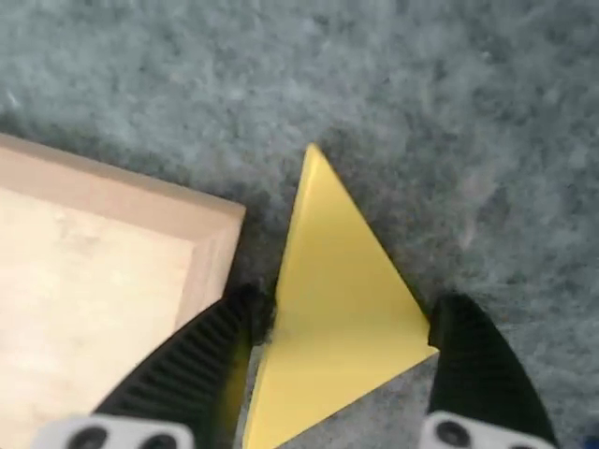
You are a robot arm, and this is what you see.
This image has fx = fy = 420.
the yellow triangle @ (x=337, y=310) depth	11.2 cm.
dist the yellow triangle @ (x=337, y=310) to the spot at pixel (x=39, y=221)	7.9 cm.
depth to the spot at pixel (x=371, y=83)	9.8 cm.
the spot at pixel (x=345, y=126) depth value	10.1 cm.
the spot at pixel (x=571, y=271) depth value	11.5 cm.
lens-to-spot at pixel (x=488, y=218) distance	10.9 cm.
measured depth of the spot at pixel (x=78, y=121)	10.1 cm.
